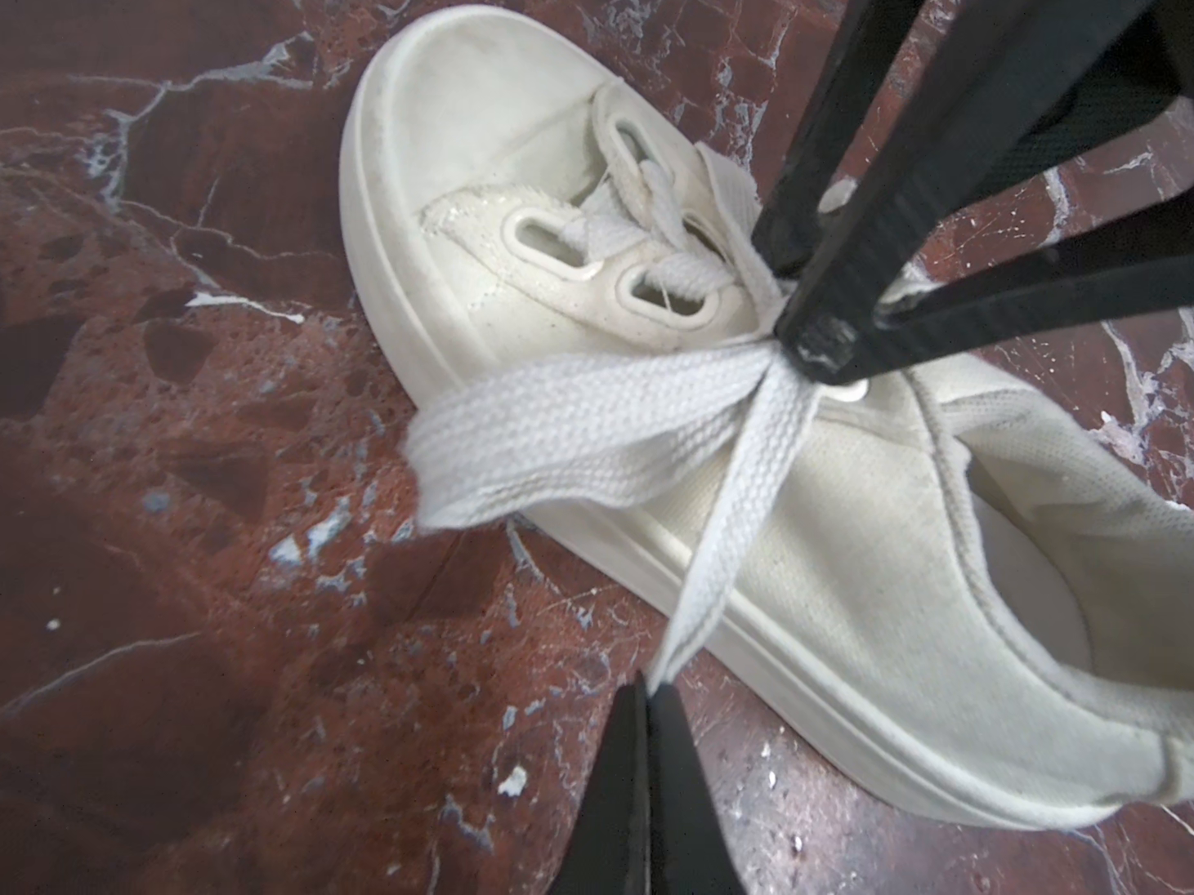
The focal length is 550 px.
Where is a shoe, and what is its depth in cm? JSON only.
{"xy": [1003, 631], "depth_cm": 9.1}
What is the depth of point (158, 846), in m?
0.107
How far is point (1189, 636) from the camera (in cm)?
10.6
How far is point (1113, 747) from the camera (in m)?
0.093
